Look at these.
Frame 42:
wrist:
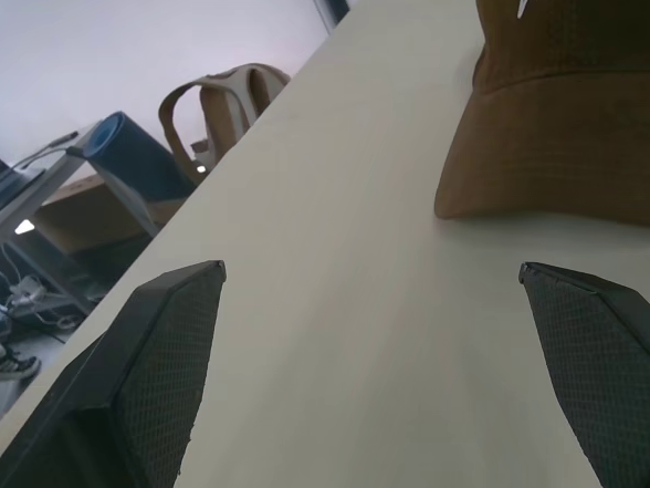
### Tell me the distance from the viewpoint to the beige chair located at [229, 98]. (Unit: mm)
1082 mm

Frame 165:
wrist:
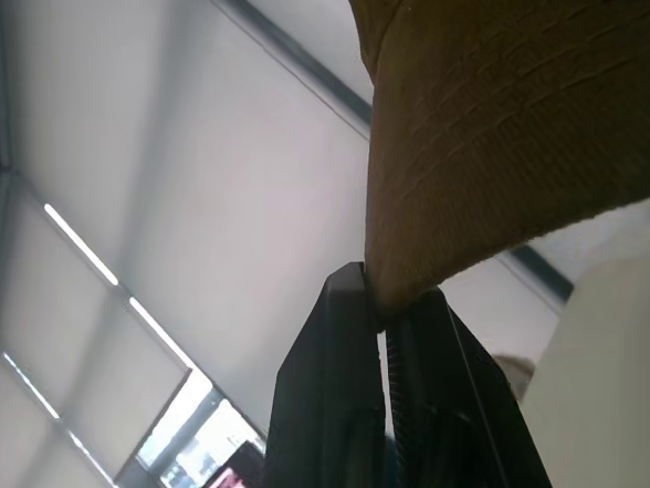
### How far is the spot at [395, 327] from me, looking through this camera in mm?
71 mm

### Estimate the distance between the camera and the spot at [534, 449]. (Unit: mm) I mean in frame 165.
61 mm

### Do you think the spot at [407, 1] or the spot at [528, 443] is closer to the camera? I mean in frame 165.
the spot at [528, 443]

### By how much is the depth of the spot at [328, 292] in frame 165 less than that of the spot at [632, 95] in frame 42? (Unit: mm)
127 mm

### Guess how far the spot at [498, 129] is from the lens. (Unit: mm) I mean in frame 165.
61 mm

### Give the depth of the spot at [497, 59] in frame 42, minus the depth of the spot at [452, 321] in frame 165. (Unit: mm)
171 mm

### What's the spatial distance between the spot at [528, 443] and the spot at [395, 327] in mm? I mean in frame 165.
25 mm

